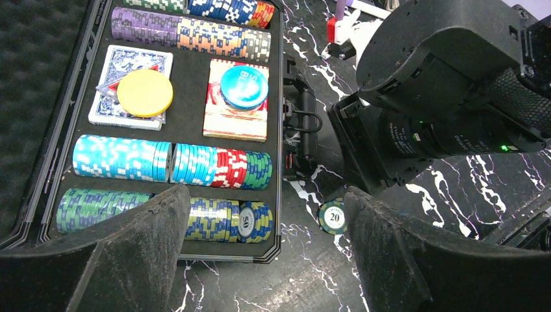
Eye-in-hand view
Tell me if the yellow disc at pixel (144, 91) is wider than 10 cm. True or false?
False
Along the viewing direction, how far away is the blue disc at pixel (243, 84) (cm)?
29.0 cm
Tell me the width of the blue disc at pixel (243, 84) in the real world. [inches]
1.9 in
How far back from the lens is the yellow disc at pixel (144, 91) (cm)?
26.7 cm
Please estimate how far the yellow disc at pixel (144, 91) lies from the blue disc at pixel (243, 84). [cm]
9.6 cm
